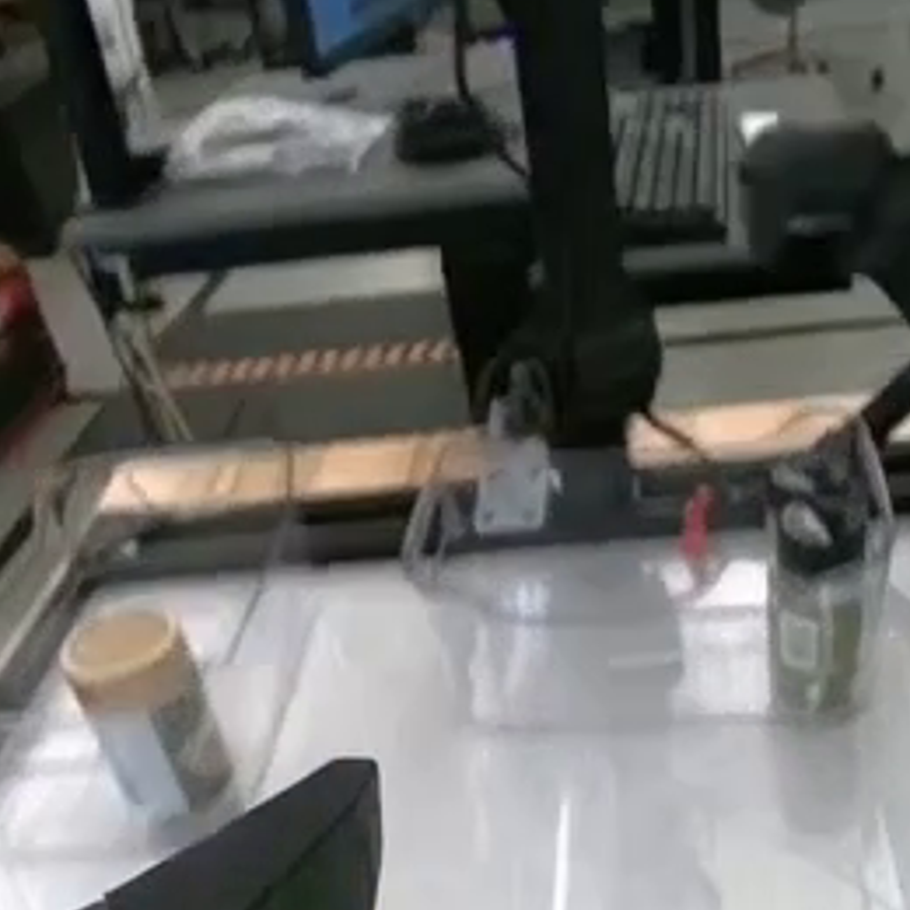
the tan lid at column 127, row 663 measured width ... 2.2 inches
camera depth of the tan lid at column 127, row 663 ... 21.5 inches
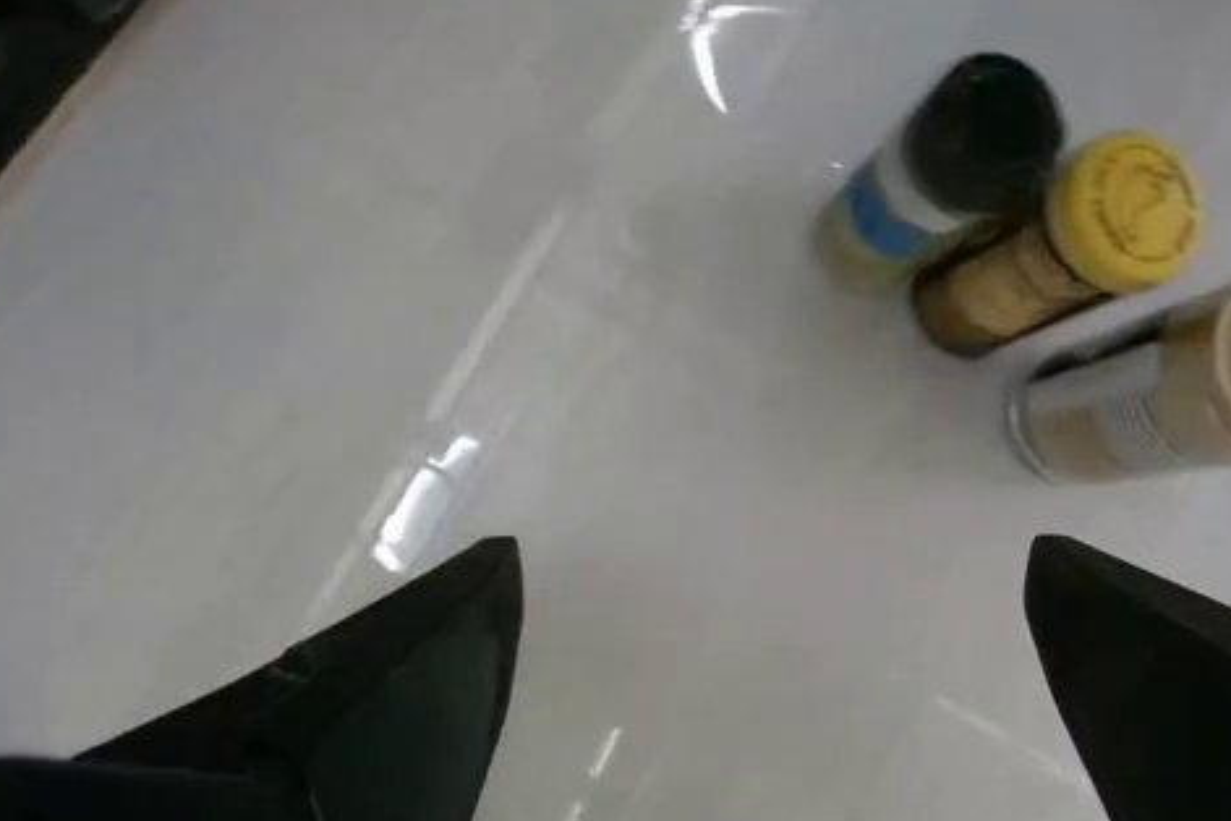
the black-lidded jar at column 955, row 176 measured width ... 1.6 inches
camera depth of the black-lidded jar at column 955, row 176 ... 10.1 inches
